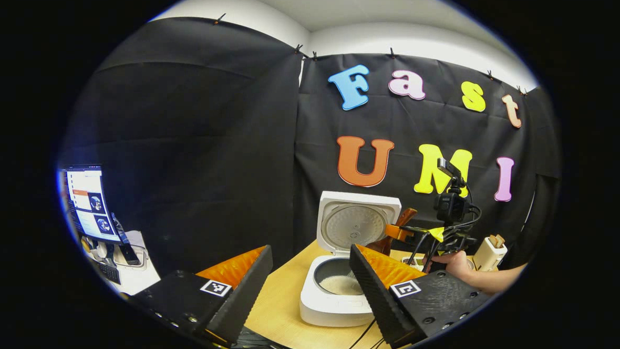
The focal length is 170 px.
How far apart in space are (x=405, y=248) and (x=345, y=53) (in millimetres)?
1442

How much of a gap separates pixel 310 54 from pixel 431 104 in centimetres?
93.5

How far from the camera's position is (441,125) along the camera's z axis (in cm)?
65.9

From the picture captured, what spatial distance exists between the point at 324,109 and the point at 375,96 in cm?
31.8

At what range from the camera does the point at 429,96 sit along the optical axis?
67.0cm

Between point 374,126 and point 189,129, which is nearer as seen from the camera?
point 189,129

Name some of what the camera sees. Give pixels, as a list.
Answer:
- wooden table (277, 320)
- white rice cooker (332, 312)

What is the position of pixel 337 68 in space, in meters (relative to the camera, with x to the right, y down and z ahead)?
(0.169, -0.798, 0.890)

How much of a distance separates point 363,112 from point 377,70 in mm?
358

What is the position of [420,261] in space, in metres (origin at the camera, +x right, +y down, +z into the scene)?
(0.477, 0.436, 0.523)

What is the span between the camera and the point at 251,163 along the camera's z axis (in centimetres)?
78.8

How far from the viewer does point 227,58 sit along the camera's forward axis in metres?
0.576

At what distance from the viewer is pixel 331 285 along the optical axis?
0.410 metres

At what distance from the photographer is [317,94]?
3.090 feet

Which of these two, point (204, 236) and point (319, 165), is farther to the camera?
point (319, 165)

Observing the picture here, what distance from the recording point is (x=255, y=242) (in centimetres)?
81.6

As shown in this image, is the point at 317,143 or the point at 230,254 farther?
the point at 317,143

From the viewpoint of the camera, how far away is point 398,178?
77.6 cm
